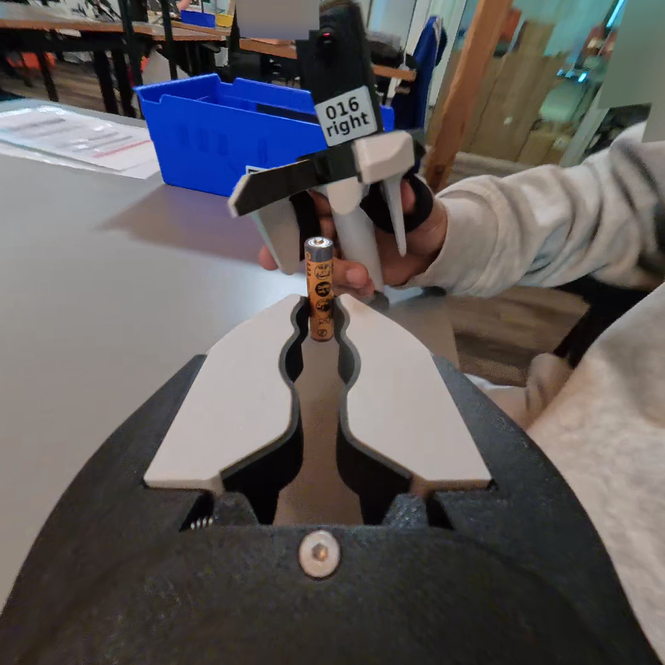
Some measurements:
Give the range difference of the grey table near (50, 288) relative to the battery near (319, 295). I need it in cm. Approximately 13 cm.
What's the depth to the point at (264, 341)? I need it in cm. The depth is 10 cm.
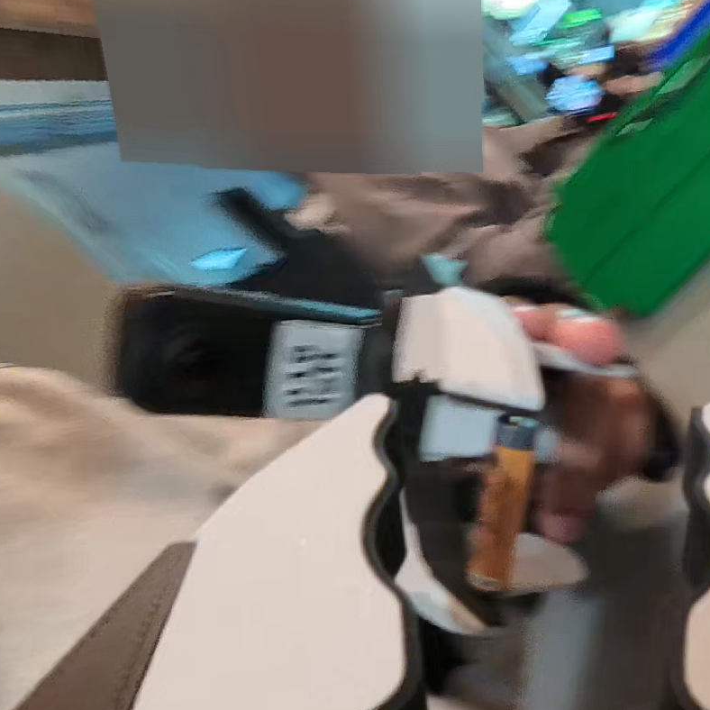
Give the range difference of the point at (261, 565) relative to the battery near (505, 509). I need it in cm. Approximately -6 cm.
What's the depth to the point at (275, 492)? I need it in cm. The depth is 11 cm.
